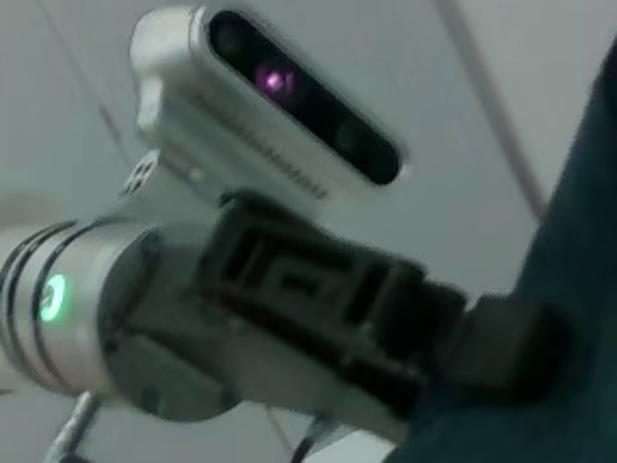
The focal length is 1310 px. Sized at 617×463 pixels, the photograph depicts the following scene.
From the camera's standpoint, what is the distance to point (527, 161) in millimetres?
1398

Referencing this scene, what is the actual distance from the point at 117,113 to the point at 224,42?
995mm

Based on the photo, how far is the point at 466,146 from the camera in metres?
1.401

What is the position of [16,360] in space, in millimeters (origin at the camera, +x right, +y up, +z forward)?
(-91, -40, 402)

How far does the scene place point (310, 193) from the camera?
0.408m

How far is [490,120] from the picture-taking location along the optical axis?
1399 mm

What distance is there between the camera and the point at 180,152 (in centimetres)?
39.8

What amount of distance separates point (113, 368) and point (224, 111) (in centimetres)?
8.3

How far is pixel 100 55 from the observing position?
134.5 centimetres

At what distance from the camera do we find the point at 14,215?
0.449 meters

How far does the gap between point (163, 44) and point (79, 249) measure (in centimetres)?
6.4

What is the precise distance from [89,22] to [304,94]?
38.92 inches

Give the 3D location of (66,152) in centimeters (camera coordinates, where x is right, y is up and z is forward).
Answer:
(-25.1, 8.2, 135.7)

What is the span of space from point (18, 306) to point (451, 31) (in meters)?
1.035

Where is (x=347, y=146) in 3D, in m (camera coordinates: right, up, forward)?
(0.012, 0.025, 0.396)

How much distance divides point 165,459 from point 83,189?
1.027ft

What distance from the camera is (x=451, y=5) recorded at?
4.466ft

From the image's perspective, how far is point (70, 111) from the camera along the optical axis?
1.351m
